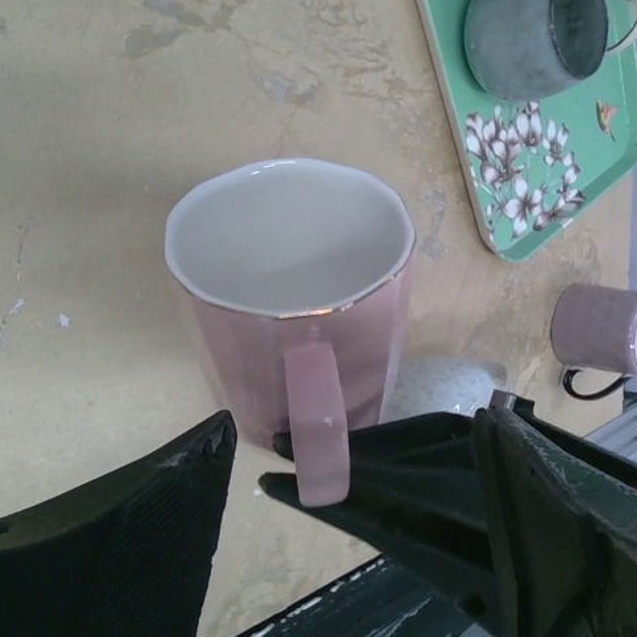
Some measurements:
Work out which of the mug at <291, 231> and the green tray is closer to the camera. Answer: mug
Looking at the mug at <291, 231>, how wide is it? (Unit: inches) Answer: 2.7
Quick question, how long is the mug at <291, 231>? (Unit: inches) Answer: 4.0
